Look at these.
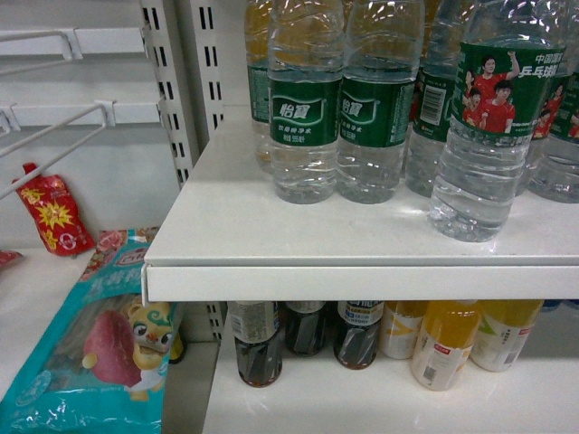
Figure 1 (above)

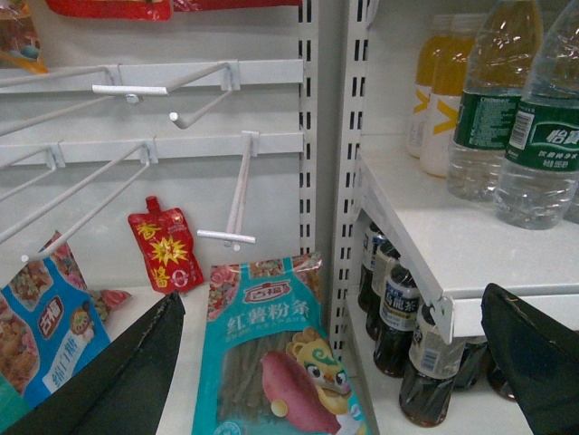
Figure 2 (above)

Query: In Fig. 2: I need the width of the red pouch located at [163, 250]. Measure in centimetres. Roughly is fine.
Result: The width across the red pouch located at [163, 250] works out to 9 cm.
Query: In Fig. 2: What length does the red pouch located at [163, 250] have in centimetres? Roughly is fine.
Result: The longest side of the red pouch located at [163, 250] is approximately 18 cm.
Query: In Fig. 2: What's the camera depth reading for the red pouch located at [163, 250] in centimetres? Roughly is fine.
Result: The range from the camera to the red pouch located at [163, 250] is 60 cm.
